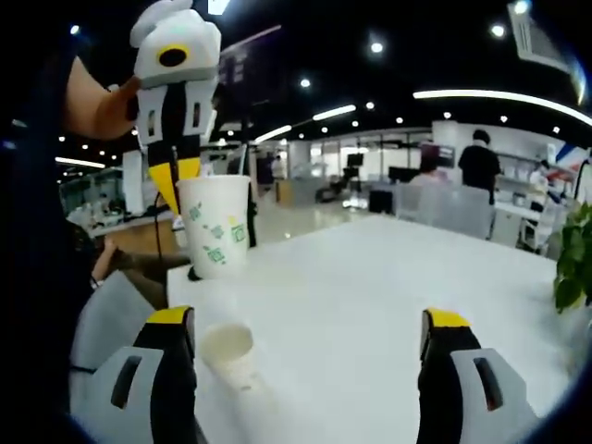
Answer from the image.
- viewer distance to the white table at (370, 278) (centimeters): 50.9
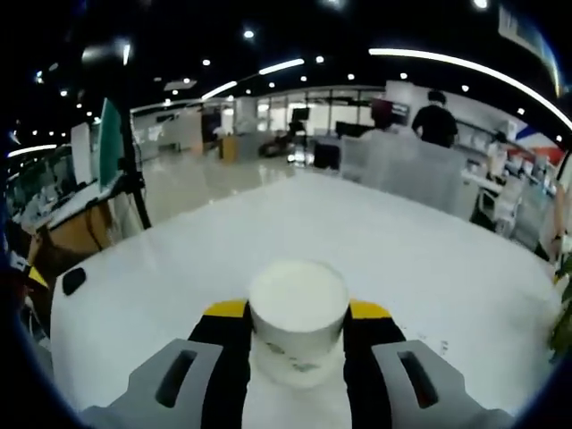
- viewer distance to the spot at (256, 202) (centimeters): 61.6
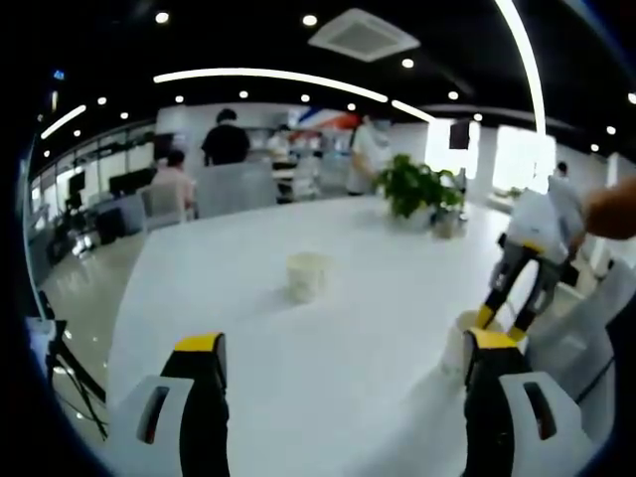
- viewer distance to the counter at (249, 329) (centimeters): 32.6
